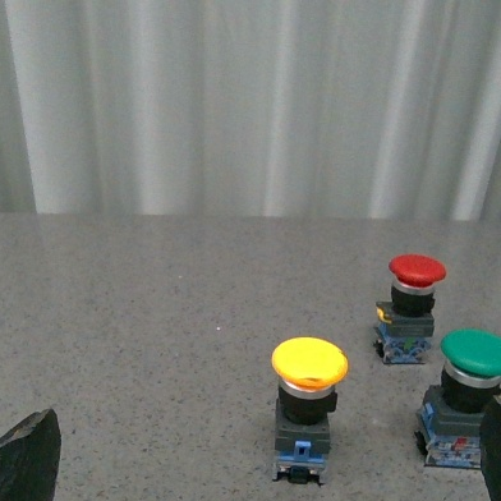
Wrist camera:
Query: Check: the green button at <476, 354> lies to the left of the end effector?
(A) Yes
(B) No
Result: B
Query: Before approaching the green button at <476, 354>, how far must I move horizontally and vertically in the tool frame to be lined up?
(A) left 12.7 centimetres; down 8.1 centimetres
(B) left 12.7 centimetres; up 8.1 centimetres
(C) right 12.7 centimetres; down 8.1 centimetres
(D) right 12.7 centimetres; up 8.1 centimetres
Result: C
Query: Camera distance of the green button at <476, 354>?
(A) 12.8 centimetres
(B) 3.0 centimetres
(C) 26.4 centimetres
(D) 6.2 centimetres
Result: C
